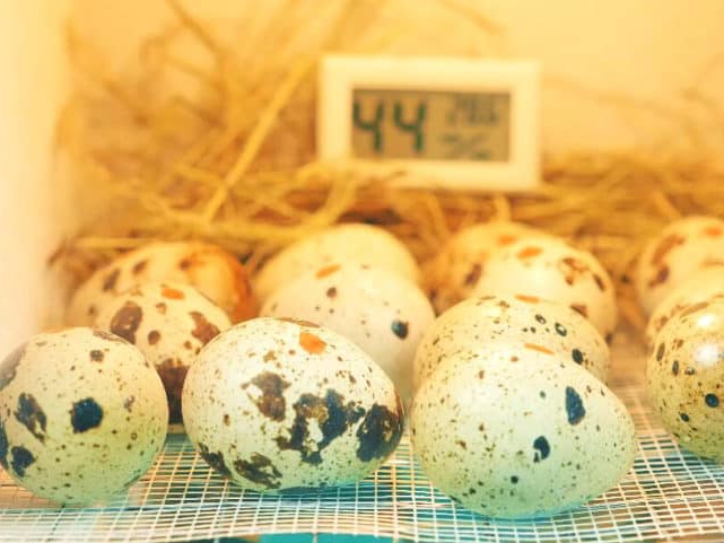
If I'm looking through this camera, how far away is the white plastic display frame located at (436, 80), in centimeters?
41.1 centimeters
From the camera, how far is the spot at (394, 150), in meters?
0.414 meters
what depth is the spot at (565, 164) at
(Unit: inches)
16.6 inches
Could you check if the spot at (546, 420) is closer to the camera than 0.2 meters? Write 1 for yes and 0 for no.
0
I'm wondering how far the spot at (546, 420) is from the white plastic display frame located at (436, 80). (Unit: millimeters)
131 millimeters
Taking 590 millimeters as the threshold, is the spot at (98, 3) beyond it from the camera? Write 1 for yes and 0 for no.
0
